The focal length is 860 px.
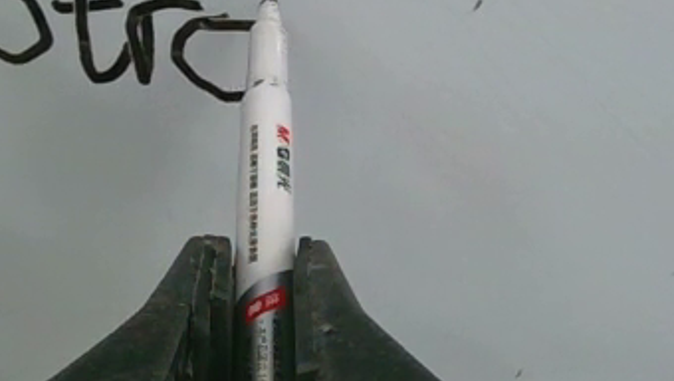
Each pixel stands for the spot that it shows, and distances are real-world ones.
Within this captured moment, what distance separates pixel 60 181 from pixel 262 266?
13.0 cm

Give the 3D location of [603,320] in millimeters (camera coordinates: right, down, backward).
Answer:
(85, 42, -284)

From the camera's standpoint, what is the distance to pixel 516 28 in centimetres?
22.2

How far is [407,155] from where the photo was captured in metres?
0.241

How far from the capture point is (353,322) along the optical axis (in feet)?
0.342

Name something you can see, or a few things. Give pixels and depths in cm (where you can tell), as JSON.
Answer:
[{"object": "whiteboard", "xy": [603, 163], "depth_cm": 24.8}, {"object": "marker", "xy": [264, 153]}]

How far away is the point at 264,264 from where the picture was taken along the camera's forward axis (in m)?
0.125

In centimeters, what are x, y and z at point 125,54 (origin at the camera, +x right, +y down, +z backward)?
(-5.4, -3.5, -21.6)

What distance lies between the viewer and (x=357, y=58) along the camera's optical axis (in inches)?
8.77

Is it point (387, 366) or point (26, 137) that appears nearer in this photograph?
point (387, 366)

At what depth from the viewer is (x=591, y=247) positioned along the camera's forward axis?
266mm

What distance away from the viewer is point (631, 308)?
28.2cm

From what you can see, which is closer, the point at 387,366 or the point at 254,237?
the point at 387,366

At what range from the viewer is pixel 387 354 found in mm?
95

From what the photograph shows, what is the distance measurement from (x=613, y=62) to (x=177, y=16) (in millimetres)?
115

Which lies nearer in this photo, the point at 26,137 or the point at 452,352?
the point at 26,137

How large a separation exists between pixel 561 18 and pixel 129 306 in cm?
15.1

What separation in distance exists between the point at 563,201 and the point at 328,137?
0.240 feet
